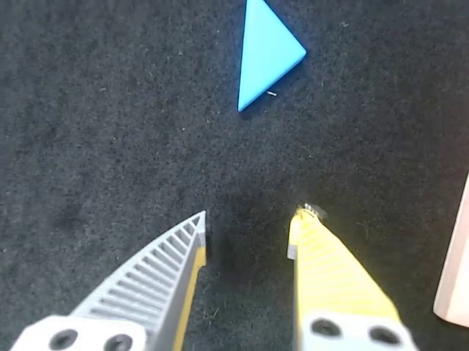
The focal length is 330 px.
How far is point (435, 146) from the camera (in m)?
0.138
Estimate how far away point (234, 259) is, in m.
0.141
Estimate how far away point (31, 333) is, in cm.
6.8
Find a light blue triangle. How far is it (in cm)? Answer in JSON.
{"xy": [265, 53], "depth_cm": 13.4}
